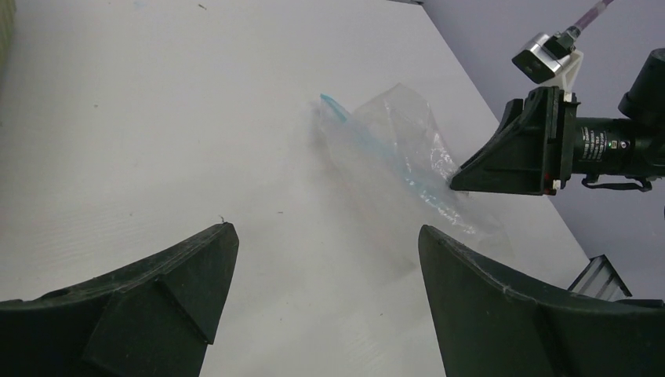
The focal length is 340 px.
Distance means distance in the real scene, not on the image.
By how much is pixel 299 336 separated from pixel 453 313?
27.7 cm

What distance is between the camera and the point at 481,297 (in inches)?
3.24

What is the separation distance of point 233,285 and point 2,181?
0.21 m

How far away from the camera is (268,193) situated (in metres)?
0.40

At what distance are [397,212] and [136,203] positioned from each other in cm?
32.3

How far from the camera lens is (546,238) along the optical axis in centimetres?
65.3

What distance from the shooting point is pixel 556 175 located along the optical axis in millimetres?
317

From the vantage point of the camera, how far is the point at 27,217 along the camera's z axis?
0.28m

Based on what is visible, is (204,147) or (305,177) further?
(305,177)

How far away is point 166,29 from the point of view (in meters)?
0.43

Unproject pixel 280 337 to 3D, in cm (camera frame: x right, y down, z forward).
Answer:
(-5.6, 14.3, 33.6)

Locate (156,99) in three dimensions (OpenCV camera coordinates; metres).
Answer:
(-0.206, -0.106, 0.384)

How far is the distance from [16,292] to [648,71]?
54.6cm

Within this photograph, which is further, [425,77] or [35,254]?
[425,77]

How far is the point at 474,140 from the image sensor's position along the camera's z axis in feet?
2.22

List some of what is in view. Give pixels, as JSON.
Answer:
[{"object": "bag", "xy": [393, 150]}]

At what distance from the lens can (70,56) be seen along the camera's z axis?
1.174 feet

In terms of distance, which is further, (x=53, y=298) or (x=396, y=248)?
(x=396, y=248)
